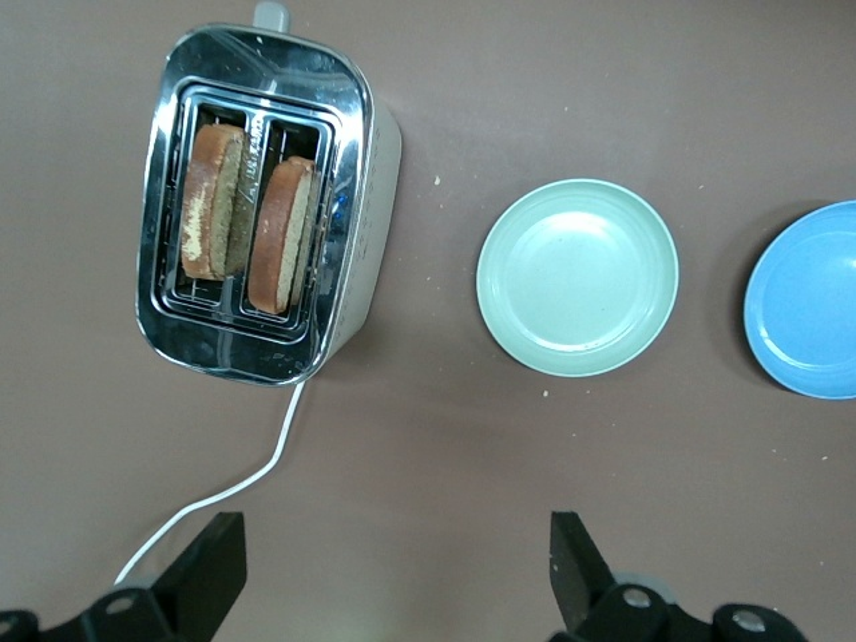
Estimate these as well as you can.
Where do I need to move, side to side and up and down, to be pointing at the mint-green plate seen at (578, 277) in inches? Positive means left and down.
(-6.3, -3.1)
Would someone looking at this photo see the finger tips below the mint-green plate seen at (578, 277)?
yes
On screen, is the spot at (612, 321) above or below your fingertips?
above
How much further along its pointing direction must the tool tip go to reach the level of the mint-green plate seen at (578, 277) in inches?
14.9
